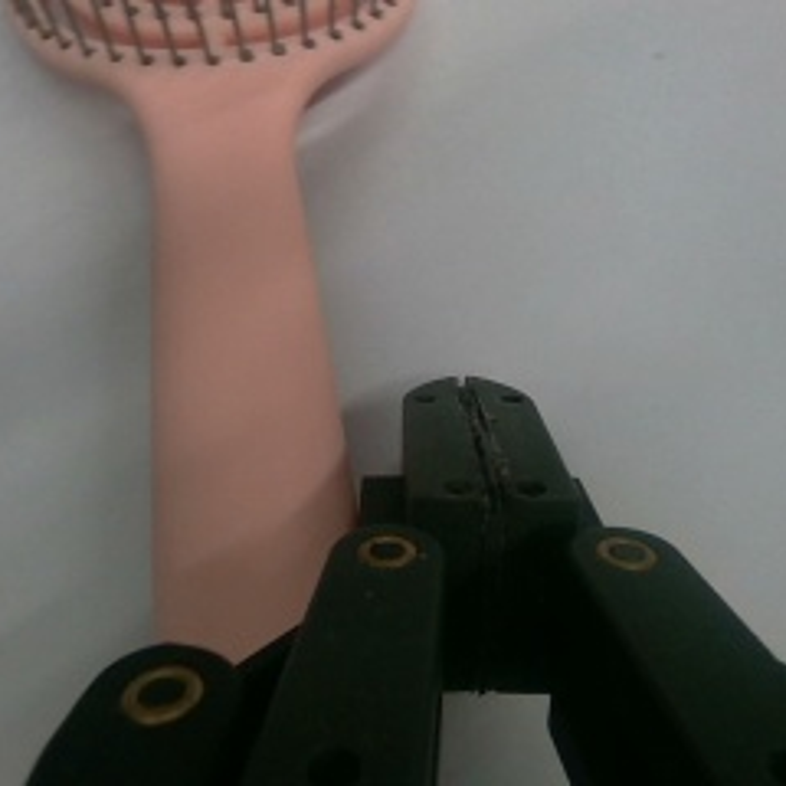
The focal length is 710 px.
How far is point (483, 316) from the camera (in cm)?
12.5
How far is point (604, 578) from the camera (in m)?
0.068
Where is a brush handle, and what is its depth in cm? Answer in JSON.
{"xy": [253, 479], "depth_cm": 8.9}
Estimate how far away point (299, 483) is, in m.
0.091
